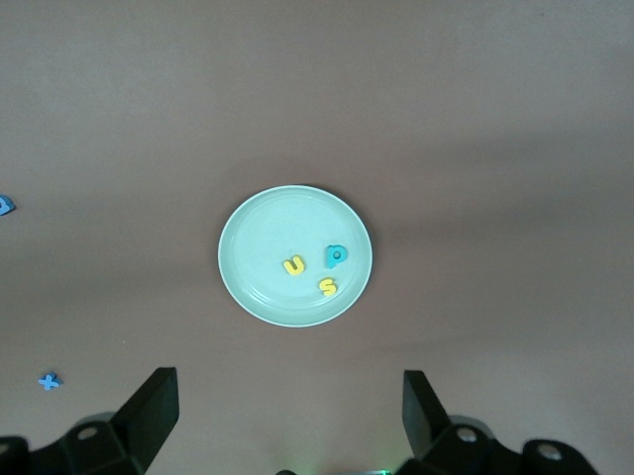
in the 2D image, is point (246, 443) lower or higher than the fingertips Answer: lower
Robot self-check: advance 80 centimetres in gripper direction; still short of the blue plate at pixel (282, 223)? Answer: nope
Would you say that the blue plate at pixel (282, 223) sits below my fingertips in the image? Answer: nope
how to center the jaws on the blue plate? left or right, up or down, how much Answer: 3.3 centimetres left, 4.1 centimetres up
